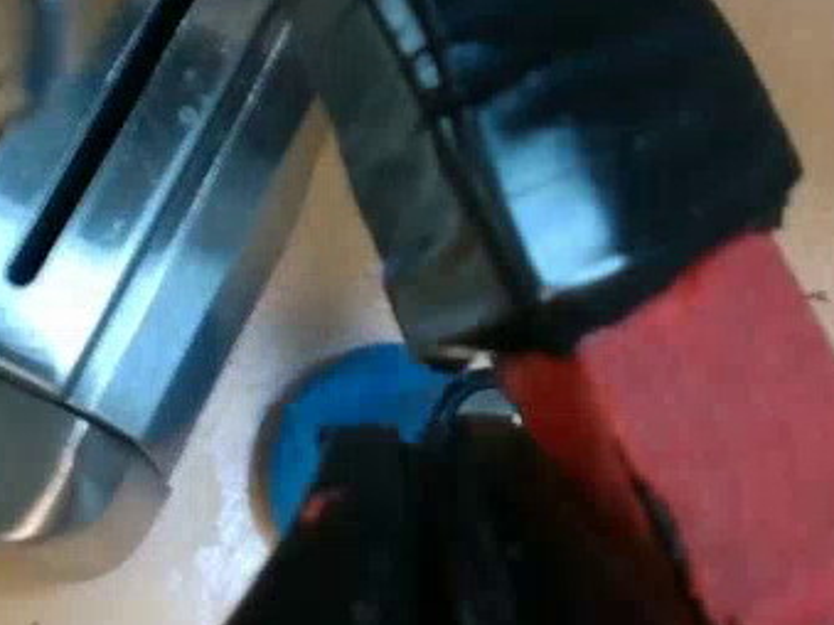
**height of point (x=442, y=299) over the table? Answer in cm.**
18.6 centimetres.

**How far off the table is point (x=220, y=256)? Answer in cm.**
5.2 centimetres.

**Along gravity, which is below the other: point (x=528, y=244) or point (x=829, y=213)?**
Point (x=829, y=213).

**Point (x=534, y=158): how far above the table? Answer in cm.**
19.5 centimetres.

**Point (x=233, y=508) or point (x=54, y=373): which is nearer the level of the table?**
Point (x=233, y=508).

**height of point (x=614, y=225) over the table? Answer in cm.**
19.5 centimetres.

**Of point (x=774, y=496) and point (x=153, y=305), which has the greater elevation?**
Point (x=774, y=496).

